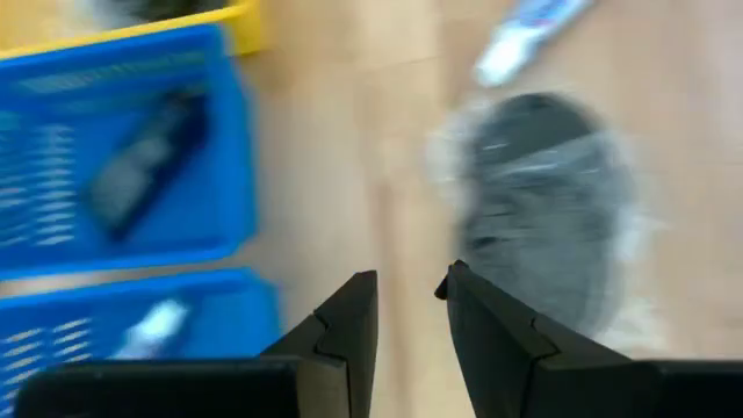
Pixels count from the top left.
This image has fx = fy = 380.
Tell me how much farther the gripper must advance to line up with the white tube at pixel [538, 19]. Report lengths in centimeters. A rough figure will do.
12 cm

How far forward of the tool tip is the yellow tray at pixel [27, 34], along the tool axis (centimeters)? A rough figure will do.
16 cm

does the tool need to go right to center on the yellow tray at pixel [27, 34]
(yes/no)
no

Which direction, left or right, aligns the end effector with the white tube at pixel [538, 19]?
right

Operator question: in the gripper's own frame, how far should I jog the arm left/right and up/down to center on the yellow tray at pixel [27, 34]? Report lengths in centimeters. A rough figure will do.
left: 23 cm, then up: 8 cm

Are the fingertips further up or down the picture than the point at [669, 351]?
up

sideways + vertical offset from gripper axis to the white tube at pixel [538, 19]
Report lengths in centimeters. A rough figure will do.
right: 8 cm, then up: 8 cm

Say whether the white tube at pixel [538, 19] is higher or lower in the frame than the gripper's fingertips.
higher

